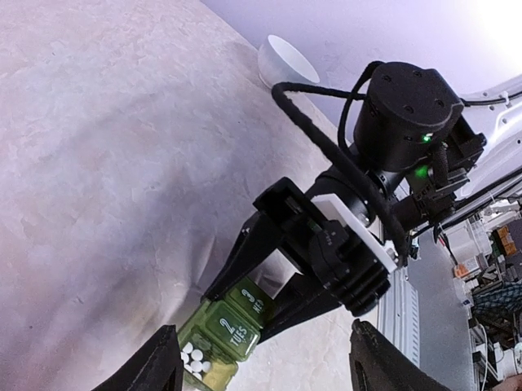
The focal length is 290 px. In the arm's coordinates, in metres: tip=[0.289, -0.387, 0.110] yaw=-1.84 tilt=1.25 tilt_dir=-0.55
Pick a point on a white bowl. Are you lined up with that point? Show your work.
White bowl: pixel (281, 63)
Going straight down, the gripper lands at: (162, 358)
Gap right in the image ≈ 0.078 m
Gap up in the image ≈ 0.395 m
Image right, in the arm's axes = (cos(yaw), sin(yaw)) = (cos(-1.84), sin(-1.84)) = (-0.266, -0.964)
Image up, in the arm's axes = (-sin(yaw), cos(yaw)) = (0.964, -0.266)
Move = gap right · image right + gap up · image up = 0.078 · (-0.266, -0.964) + 0.395 · (0.964, -0.266) = (0.360, -0.180) m
Target = tip + move = (0.289, -0.387) + (0.360, -0.180) = (0.649, -0.567) m
Length of the move = √(0.360² + (-0.180)²) = 0.402 m
Lined up (within 0.02 m)? 0.402 ≥ 0.02, so no
